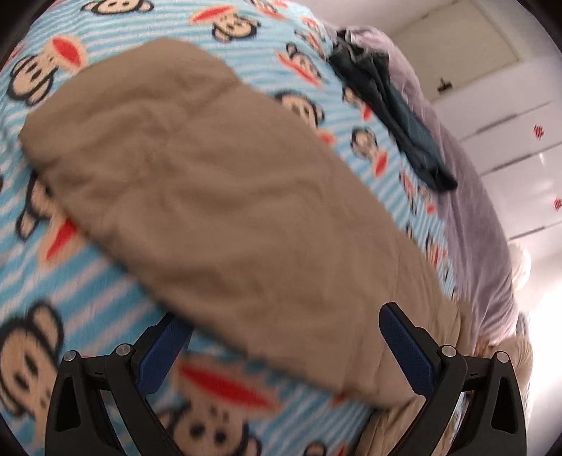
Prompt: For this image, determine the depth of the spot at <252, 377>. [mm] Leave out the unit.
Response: 96

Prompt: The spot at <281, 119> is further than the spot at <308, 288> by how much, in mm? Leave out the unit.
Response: 29

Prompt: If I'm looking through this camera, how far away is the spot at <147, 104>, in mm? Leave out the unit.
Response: 84

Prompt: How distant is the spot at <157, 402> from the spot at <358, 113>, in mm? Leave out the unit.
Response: 346

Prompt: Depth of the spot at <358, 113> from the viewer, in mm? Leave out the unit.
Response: 261

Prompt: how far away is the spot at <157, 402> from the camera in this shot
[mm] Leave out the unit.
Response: 65

